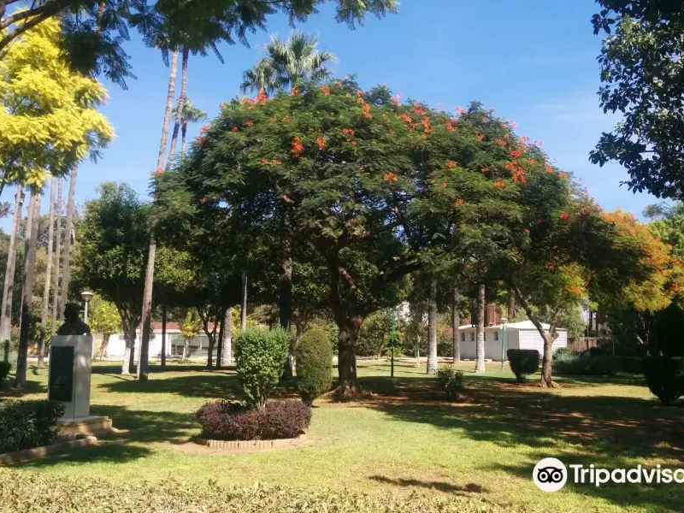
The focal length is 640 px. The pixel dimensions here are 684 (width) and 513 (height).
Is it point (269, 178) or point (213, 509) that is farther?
point (269, 178)

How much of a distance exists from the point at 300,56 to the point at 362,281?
10.2 metres

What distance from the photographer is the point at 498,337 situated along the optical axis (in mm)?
53598

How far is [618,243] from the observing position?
742 inches

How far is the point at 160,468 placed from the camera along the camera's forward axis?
8759mm

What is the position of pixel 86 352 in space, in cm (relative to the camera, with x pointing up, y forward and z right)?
(-192, 1271, -510)

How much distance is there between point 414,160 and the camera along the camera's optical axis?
17.1 m

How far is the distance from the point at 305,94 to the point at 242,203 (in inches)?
145

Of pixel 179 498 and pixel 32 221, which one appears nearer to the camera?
pixel 179 498

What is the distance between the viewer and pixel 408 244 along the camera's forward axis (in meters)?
19.4

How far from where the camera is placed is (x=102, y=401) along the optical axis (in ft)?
60.8

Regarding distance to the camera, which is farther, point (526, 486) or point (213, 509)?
point (526, 486)

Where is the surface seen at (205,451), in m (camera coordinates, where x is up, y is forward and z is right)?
(-3.17, 10.31, -2.21)

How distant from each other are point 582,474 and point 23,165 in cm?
1341

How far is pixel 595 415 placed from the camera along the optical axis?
15673mm

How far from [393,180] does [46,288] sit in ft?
106

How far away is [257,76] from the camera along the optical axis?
27.3 meters

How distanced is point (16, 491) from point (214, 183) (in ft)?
41.7

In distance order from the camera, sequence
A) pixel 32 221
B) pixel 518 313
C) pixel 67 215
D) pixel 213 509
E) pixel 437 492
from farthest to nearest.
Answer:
pixel 518 313
pixel 67 215
pixel 32 221
pixel 437 492
pixel 213 509

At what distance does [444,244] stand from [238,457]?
30.3 feet

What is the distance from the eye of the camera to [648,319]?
3648 centimetres

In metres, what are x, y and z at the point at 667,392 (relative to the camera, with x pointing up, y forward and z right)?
(-3.75, 17.65, 9.01)

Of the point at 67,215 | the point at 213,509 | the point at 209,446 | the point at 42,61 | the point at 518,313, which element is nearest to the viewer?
the point at 213,509
